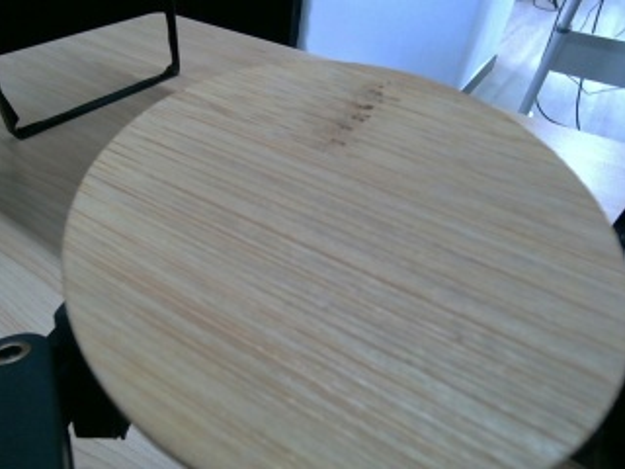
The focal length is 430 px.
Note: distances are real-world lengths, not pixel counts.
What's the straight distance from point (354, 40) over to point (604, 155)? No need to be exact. 62 in
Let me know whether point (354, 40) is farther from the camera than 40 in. yes
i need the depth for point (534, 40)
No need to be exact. 111 in
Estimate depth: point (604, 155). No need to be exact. 17 in
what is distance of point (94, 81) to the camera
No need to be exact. 18 in
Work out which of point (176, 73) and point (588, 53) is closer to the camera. point (176, 73)
